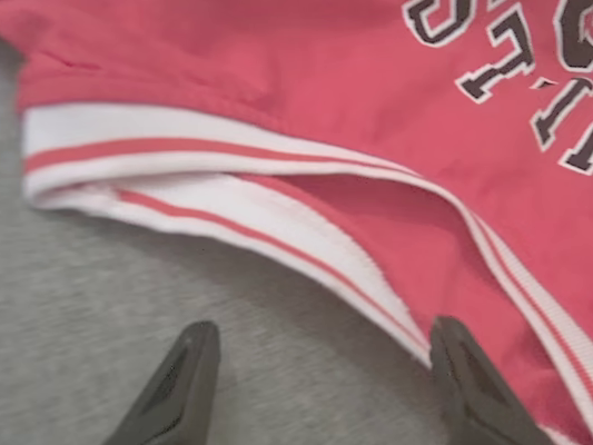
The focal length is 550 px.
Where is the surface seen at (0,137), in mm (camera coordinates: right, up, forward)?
(-63, 18, 120)

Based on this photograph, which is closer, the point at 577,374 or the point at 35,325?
the point at 35,325

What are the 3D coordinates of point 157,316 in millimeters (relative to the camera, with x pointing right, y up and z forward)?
(-28, -19, 108)

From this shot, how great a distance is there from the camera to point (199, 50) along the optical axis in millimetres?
151

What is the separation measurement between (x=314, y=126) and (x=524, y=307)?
0.244 feet

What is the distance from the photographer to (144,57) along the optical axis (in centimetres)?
13.2

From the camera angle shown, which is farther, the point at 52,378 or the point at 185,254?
the point at 185,254

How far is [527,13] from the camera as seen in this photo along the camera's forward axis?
23.4 centimetres

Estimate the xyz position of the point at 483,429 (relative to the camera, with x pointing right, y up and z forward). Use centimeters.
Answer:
(2.7, -3.0, 7.4)

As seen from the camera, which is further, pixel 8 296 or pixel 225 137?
pixel 225 137

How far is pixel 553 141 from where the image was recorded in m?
0.194

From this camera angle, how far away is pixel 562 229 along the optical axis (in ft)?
0.542

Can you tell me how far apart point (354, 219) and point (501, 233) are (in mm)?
50

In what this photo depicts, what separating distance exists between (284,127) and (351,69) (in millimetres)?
44

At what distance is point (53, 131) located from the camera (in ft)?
0.370

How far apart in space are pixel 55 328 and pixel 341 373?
5.8cm

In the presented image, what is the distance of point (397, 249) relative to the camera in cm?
13.5

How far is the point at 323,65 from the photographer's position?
0.568 feet

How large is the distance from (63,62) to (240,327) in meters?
0.066

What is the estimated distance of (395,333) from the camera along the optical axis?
4.53 inches
